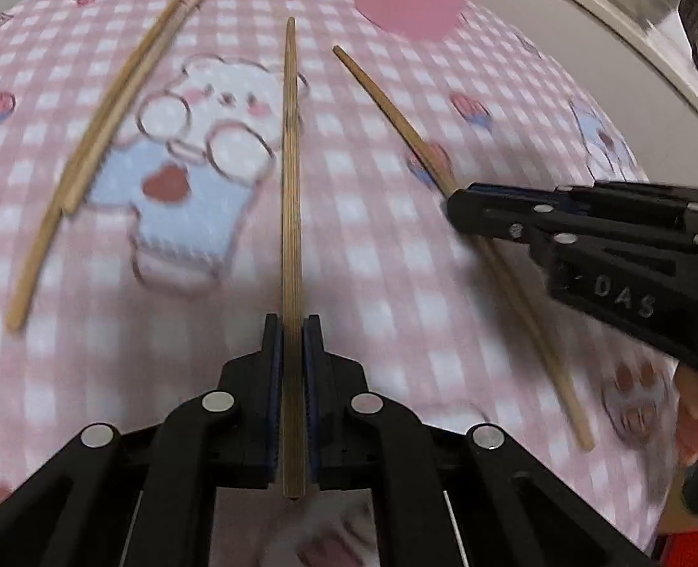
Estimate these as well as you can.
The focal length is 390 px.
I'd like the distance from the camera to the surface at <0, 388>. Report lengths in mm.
The camera is 90 mm from the surface at <0, 388>.

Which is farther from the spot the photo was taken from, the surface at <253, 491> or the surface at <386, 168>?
That's the surface at <386, 168>.

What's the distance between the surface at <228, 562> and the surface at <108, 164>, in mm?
They're about 156 mm apart.

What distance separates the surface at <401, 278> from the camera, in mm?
The depth is 153 mm.

